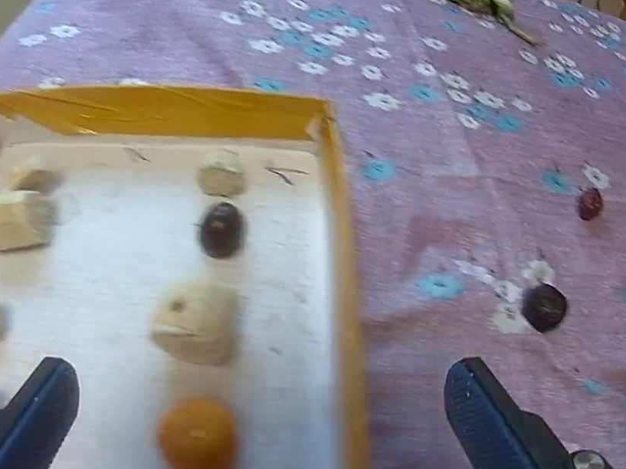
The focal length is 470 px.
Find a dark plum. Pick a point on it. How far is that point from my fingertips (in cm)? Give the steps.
Where the fingertips would meet: at (258, 350), depth ≈ 13.1 cm
Dark plum: at (223, 230), depth ≈ 23.1 cm
Forward = object depth - fingertip depth = 23.1 - 13.1 = 10.0 cm
Right of the fingertips ≈ -1.7 cm
Down from the fingertips ≈ -3.4 cm
Distance = sqrt(forward^2 + right^2 + down^2) = sqrt(10.0^2 + (-1.7)^2 + (-3.4)^2) = 10.7 cm
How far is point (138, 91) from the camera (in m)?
0.27
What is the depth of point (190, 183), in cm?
27.4
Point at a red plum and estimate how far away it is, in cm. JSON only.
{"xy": [589, 203], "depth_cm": 26.6}
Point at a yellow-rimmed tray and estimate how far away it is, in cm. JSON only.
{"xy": [348, 237], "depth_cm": 20.4}
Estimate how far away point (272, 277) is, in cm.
23.6
